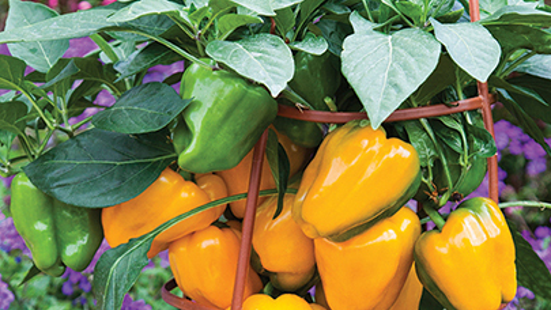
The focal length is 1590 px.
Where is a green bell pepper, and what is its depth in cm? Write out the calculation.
Pixel: (219, 118)
Opposite edges: (192, 171), (240, 76)
Size in the image = sqrt((240 - 192)^2 + (171 - 76)^2) = 106 px
Actual size ≈ 7.4 cm
Distance = focal length * actual size / size in the image = 1590 * 7.4 / 106 = 111.0 cm
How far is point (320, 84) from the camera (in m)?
1.13
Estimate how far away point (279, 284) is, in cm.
121.8
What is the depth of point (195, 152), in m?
1.11
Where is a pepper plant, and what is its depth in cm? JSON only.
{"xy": [195, 163], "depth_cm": 111.4}
